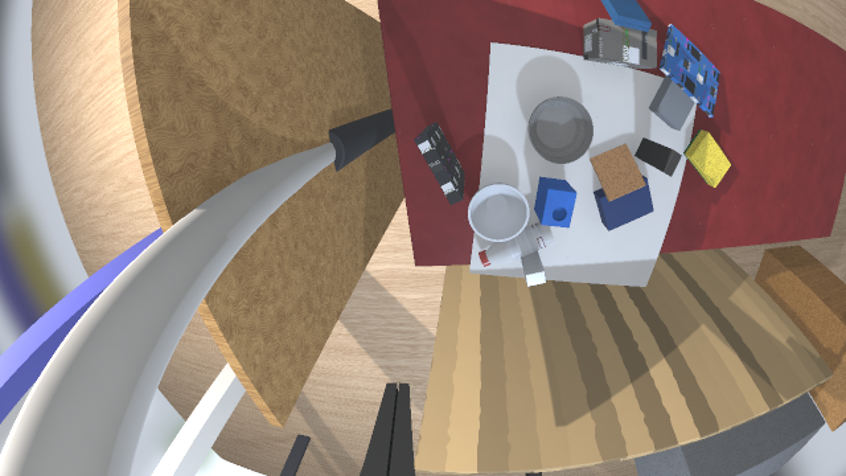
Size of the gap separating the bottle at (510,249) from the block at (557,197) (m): 0.009
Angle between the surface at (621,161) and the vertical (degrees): 58
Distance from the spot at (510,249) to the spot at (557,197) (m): 0.128
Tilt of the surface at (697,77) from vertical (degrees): 68
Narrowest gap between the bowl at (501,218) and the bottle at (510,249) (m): 0.008
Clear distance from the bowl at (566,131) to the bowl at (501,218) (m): 0.066
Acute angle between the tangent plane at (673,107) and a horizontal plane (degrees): 0
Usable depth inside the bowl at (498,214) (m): 0.046
